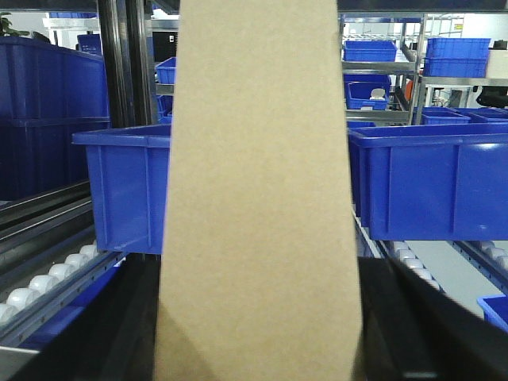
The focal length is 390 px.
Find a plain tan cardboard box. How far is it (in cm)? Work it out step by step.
Location: (259, 305)
Endpoints: (169, 190), (349, 190)
Apparent span = 349 - 169 = 180 px
Physical span ≈ 4.2 cm
Depth = focal length · physical span / apparent span = 390 · 4.2 / 180 = 9.1 cm
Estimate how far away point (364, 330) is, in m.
0.087
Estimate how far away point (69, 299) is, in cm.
52.7
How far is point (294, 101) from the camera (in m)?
0.095
